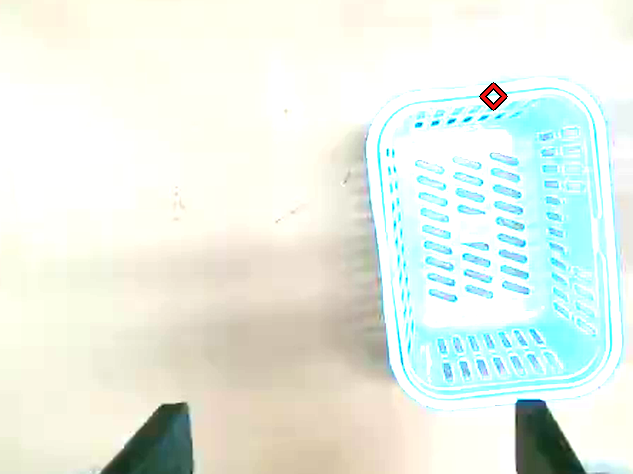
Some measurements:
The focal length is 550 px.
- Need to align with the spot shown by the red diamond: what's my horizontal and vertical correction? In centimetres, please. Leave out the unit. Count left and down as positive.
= [-9.5, -11.5]
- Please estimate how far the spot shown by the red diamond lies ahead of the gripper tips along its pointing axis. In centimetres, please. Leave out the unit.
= 31.9
